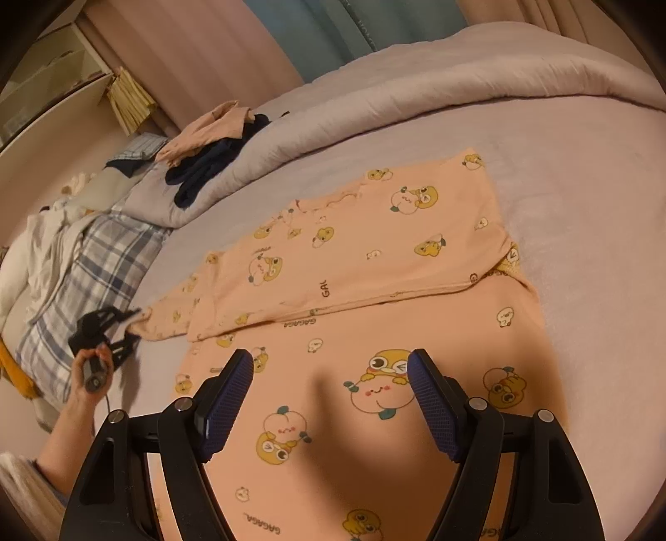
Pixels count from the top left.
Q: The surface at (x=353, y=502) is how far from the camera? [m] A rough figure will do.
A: 0.08 meters
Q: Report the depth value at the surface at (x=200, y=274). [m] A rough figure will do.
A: 0.28 meters
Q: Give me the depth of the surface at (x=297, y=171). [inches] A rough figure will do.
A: 13 inches
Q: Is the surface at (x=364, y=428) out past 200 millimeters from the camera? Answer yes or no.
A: No
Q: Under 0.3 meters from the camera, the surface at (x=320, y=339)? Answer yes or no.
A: Yes
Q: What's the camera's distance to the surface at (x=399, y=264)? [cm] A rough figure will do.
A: 14 centimeters
